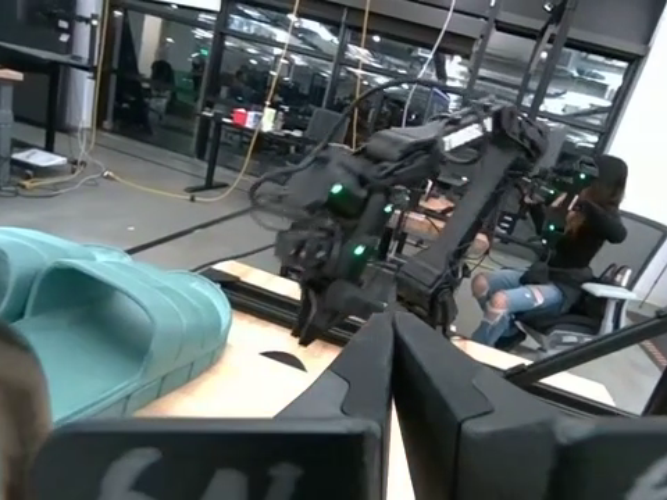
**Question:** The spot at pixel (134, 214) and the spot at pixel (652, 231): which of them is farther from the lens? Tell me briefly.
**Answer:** Looks like the spot at pixel (134, 214).

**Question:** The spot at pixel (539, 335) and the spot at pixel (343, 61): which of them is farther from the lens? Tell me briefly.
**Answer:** Looks like the spot at pixel (343, 61).

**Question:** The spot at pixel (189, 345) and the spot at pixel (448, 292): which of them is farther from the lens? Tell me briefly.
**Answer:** Looks like the spot at pixel (448, 292).

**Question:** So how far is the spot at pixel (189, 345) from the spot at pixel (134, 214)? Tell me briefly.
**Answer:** ~3.43 meters

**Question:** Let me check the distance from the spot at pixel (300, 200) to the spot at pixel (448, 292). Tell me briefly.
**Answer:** Around 0.27 meters.

